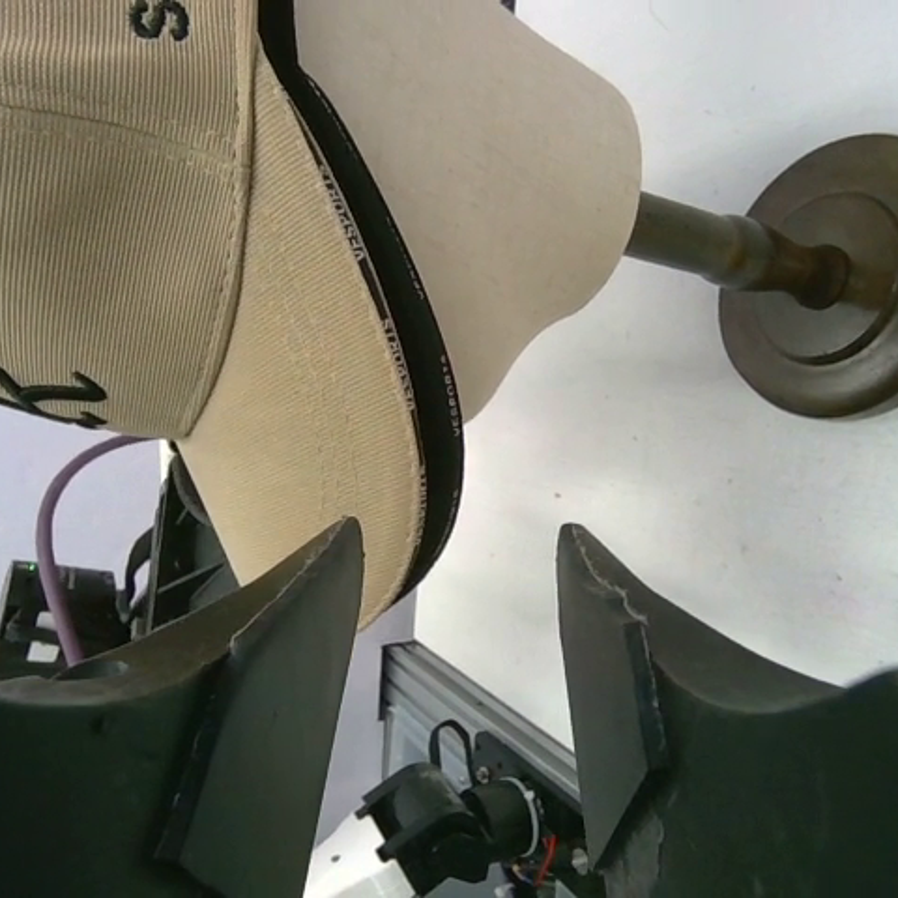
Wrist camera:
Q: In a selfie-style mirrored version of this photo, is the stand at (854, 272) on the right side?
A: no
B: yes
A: A
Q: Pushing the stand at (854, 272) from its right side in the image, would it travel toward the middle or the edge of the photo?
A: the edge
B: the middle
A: B
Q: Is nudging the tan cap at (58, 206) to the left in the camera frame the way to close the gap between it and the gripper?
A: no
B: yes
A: A
